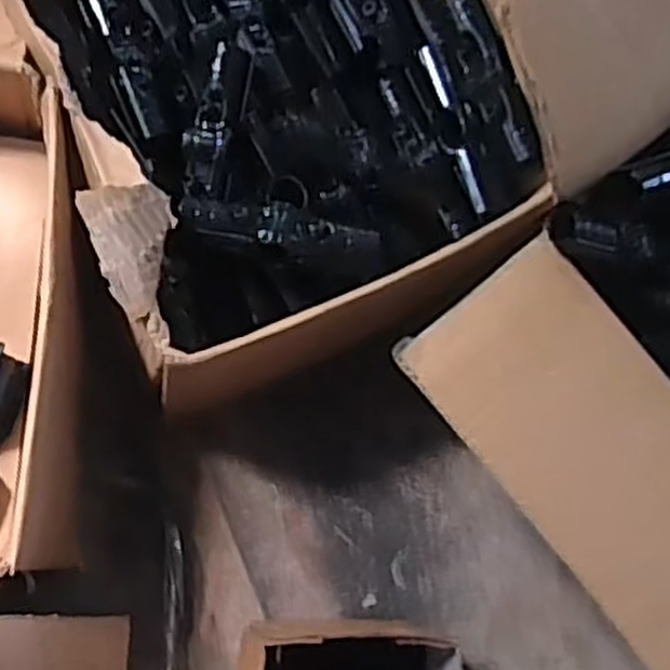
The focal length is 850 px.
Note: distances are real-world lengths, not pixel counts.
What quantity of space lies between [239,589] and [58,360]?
0.226 m

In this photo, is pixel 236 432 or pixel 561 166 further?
pixel 236 432

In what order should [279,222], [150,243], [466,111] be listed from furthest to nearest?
[466,111] > [279,222] > [150,243]

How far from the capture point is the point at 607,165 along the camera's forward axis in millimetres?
599

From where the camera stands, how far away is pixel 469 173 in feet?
2.089

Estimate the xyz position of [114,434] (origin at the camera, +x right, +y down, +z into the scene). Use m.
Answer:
(-0.165, 0.075, 0.607)

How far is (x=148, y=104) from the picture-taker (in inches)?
23.49

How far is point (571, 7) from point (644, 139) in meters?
0.106

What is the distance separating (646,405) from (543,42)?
0.225 meters

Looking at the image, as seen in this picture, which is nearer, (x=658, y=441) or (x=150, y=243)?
(x=150, y=243)

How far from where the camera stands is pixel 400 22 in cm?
66.2

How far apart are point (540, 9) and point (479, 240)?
0.131 metres

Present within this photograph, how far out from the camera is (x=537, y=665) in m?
0.662

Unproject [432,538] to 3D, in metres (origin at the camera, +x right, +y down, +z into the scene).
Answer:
(0.073, 0.160, 0.662)

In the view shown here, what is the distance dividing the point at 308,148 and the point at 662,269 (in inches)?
9.45

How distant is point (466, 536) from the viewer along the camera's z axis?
66.8cm

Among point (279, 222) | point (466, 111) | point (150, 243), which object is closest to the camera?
point (150, 243)

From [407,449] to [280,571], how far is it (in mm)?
137

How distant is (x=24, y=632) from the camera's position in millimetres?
463

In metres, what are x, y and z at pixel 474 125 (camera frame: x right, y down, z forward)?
(0.090, -0.138, 0.637)

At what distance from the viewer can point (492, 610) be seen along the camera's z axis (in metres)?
0.659

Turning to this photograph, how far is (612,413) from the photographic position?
1.820ft
